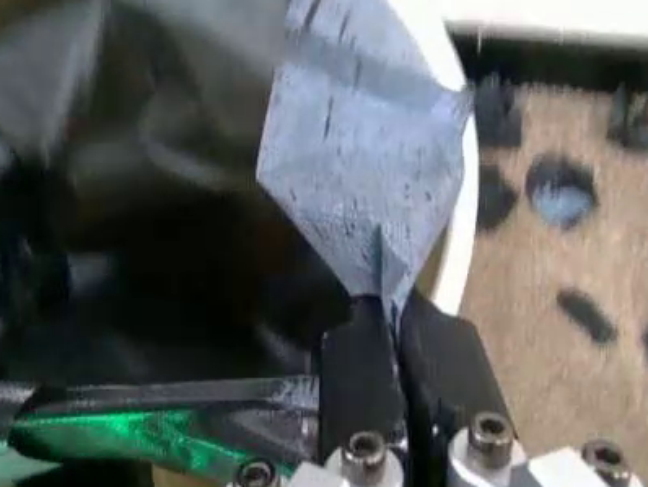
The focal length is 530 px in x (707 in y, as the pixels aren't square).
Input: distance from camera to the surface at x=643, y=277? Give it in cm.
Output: 48.8 cm.
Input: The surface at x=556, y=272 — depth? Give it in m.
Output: 0.496 m.
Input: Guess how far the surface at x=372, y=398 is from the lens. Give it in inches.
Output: 4.0 in.
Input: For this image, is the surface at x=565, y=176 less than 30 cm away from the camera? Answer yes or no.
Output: No.
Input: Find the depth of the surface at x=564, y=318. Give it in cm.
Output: 47.6 cm.
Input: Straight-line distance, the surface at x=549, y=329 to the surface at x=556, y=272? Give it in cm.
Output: 4.6 cm.
